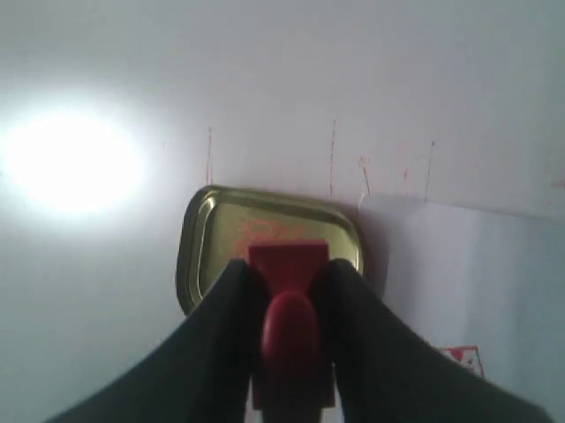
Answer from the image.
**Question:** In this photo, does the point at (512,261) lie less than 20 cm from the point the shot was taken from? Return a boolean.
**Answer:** true

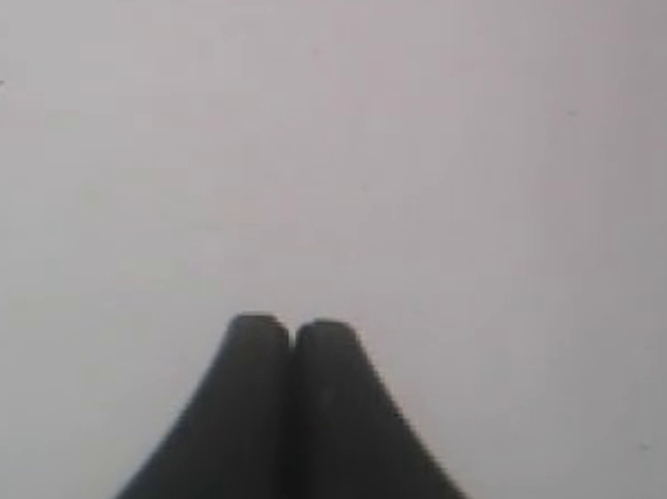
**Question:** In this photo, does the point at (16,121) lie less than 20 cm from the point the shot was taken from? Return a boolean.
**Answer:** false

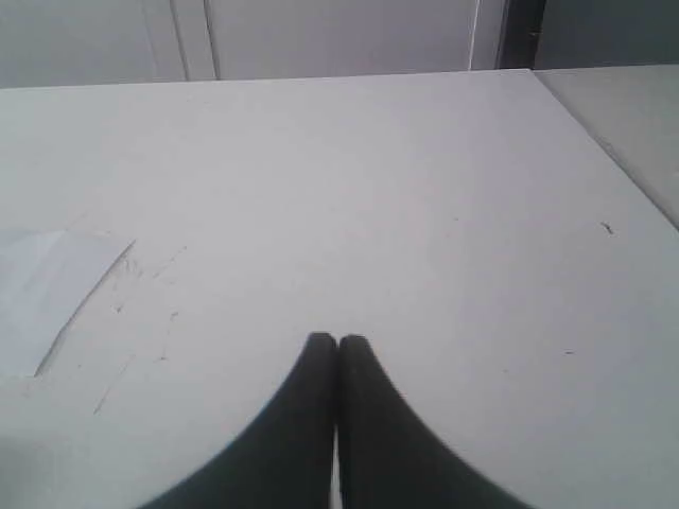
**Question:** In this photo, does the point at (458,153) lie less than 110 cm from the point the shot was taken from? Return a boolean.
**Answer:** true

